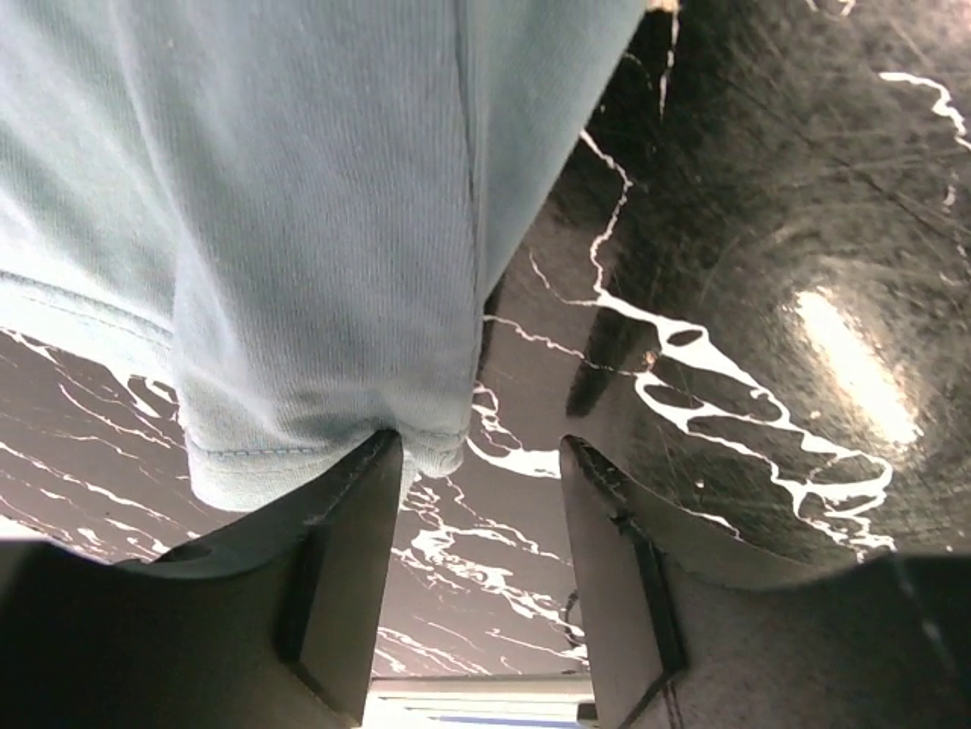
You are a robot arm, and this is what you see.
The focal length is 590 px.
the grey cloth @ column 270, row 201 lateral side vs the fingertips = left
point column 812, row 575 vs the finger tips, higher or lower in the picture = lower
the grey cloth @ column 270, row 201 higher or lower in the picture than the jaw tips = higher
